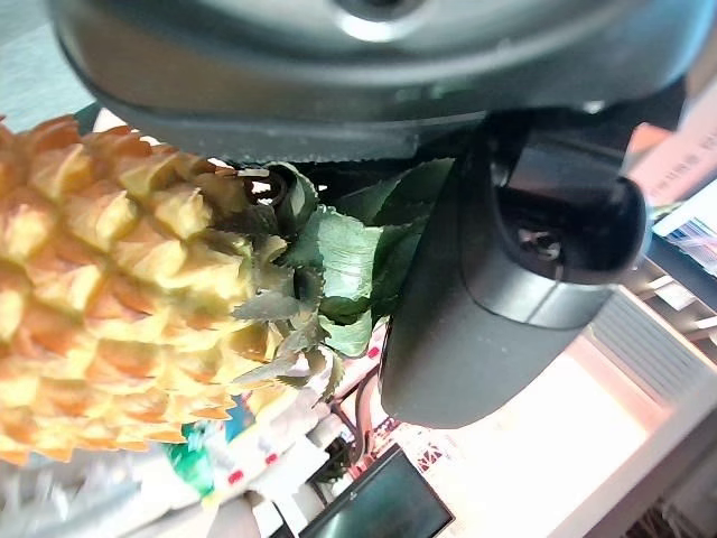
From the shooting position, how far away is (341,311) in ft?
0.293

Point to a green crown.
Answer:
[331, 263]

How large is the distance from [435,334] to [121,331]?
74mm

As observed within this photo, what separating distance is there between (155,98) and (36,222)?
0.196 ft

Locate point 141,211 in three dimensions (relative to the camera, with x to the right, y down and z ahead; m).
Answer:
(-0.060, -0.018, 0.086)

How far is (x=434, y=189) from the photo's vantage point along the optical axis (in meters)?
0.078

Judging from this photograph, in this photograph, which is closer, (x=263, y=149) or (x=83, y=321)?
(x=263, y=149)

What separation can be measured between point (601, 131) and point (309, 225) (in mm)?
58

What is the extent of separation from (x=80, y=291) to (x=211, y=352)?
3.3cm

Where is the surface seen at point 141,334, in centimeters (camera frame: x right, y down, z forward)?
(-5.7, 1.2, 8.2)

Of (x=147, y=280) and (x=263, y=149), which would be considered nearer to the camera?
(x=263, y=149)

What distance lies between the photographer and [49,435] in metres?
0.095

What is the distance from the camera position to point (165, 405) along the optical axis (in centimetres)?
9.8

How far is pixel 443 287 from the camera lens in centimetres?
6.3

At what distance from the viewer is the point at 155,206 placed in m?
0.085

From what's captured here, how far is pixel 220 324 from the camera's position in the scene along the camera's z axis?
0.086m

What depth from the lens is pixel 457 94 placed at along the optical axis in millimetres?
48
